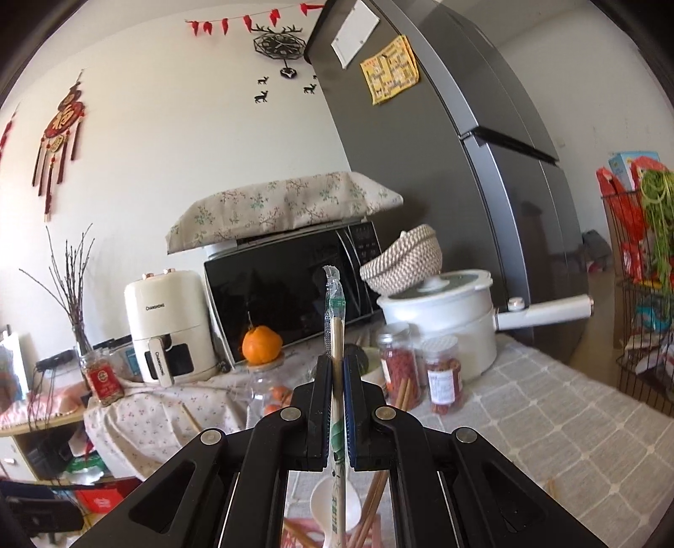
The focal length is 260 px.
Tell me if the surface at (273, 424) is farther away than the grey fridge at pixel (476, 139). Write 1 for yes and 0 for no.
0
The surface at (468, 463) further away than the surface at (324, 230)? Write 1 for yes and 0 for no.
0
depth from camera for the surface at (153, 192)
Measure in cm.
71.8
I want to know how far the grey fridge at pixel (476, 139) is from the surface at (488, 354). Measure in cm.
49.2
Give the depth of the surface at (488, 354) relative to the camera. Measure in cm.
41.5
